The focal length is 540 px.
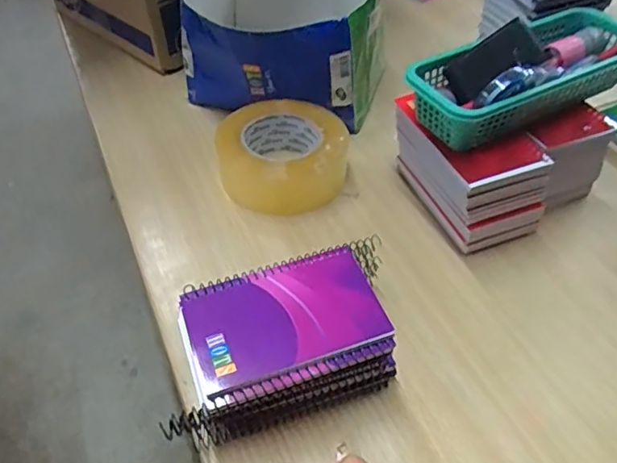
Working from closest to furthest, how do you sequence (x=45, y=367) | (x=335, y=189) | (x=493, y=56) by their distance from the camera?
1. (x=493, y=56)
2. (x=335, y=189)
3. (x=45, y=367)

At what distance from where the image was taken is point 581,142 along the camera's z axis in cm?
47.6

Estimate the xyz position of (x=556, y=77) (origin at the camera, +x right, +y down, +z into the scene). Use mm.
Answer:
(212, -132, 466)

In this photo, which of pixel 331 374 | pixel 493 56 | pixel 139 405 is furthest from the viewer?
pixel 139 405

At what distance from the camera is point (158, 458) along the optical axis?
1323mm

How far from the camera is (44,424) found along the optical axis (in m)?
1.391

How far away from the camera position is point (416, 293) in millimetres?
484

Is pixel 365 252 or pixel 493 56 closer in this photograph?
pixel 365 252

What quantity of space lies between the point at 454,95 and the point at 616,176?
238mm

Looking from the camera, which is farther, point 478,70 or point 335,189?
point 335,189

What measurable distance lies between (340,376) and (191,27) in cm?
42.2

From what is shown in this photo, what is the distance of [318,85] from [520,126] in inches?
8.67

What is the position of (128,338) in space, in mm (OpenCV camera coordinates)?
(-540, 321, 1633)

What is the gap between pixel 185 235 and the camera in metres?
0.542

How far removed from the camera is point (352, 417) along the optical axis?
0.405 m

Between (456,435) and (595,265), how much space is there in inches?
8.89

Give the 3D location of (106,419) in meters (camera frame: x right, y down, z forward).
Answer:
(-0.511, 0.475, 1.381)

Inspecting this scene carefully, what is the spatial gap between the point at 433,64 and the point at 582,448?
0.326 m

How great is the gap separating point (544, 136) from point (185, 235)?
0.347 m

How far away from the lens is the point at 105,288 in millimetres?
1743

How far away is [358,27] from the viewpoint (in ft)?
1.871

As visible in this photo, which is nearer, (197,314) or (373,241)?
(197,314)

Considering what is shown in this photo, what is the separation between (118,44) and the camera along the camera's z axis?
0.791 meters
